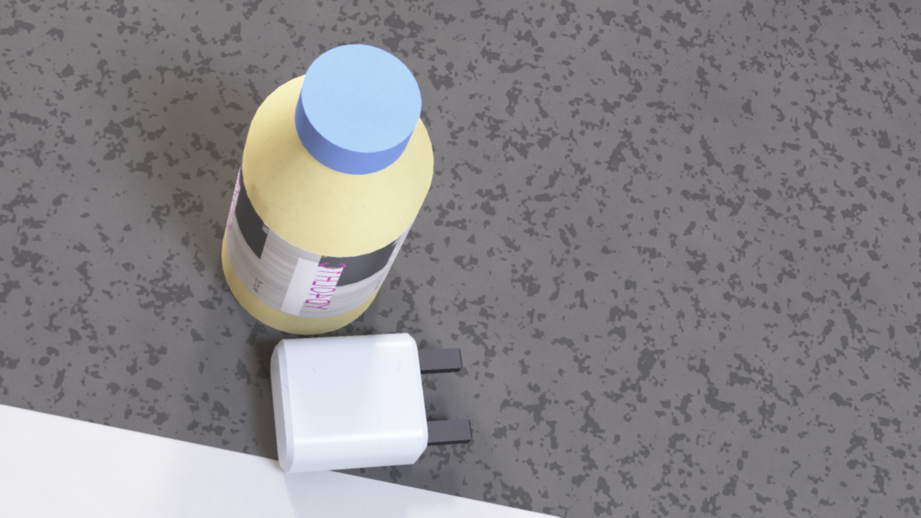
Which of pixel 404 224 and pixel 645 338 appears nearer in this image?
pixel 404 224

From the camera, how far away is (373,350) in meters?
0.46

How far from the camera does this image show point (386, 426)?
0.45 m

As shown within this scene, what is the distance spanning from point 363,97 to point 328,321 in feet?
0.32

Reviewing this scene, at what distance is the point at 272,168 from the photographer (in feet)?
1.33

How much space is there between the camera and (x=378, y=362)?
1.489ft

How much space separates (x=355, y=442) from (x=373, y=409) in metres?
0.01

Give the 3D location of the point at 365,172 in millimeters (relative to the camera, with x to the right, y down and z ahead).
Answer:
(-24, -22, 395)

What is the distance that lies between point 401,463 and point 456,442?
1.7 centimetres

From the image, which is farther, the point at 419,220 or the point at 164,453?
the point at 419,220

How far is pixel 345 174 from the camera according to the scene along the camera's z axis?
0.40 m

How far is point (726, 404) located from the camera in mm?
499

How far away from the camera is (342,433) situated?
44.4 centimetres

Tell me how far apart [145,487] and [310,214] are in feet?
0.33

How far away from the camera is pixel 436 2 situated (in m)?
0.53

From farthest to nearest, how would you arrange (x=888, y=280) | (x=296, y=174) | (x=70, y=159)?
(x=888, y=280) > (x=70, y=159) > (x=296, y=174)

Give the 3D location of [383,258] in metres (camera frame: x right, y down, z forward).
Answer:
(-0.021, 0.000, 0.435)
